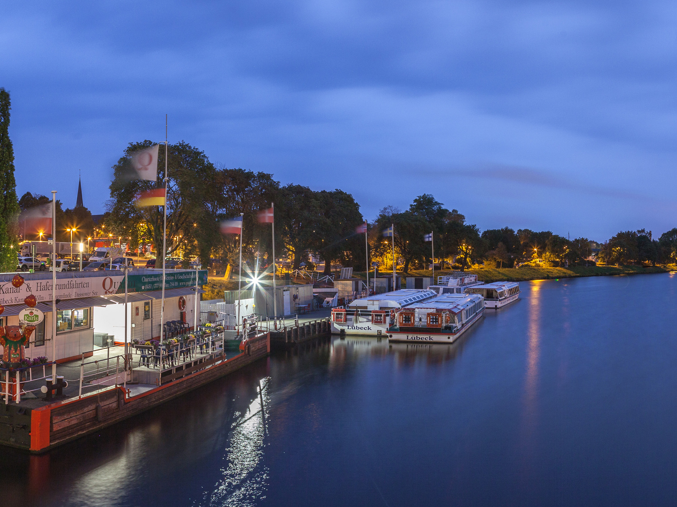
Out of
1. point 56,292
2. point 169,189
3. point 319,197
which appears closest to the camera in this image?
point 56,292

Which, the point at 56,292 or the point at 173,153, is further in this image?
the point at 173,153

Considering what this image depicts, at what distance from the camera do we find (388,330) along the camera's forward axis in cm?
4045

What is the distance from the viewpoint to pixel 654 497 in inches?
601

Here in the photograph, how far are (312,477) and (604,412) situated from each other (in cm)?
1289

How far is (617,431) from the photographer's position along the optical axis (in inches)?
815

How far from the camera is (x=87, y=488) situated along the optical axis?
50.0 ft

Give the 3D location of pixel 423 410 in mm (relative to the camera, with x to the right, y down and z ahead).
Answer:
(3391, 6280, 23708)

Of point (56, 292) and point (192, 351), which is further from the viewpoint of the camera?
point (192, 351)

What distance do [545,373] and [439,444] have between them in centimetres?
1375

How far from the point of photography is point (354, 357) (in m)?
35.0

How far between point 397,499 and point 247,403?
10055mm

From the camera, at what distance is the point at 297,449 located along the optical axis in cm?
1875

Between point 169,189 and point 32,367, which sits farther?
point 169,189

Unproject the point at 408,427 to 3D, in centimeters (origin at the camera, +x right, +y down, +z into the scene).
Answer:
(252, 628, 2142)

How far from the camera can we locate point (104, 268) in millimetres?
55707

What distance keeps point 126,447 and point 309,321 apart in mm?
23284

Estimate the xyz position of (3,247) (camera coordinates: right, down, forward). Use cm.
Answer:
(-1980, -35, 3602)

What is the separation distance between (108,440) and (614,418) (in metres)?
17.9

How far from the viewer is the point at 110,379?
20.2 m

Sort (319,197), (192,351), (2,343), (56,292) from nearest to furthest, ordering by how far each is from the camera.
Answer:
1. (2,343)
2. (56,292)
3. (192,351)
4. (319,197)

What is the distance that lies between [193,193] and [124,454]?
103 feet

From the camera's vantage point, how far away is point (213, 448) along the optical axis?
60.8 feet
